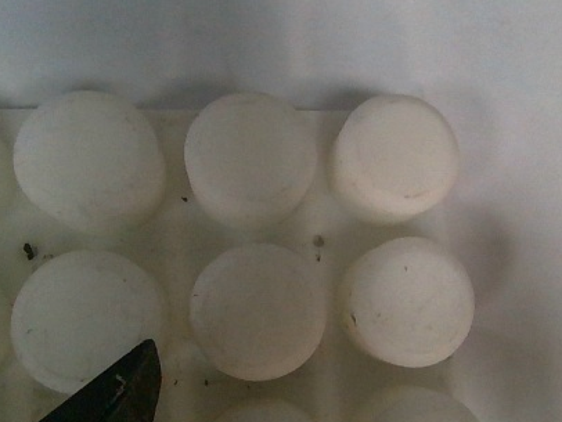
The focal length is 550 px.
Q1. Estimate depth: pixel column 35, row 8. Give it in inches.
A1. about 5.7 in

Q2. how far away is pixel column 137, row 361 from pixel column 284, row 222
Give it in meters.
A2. about 0.043 m

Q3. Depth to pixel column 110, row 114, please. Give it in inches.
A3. about 4.4 in

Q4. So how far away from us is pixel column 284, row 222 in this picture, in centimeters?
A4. about 12.0 cm

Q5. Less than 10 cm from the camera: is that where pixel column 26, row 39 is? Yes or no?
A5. no

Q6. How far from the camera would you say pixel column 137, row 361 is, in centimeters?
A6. about 9.3 cm

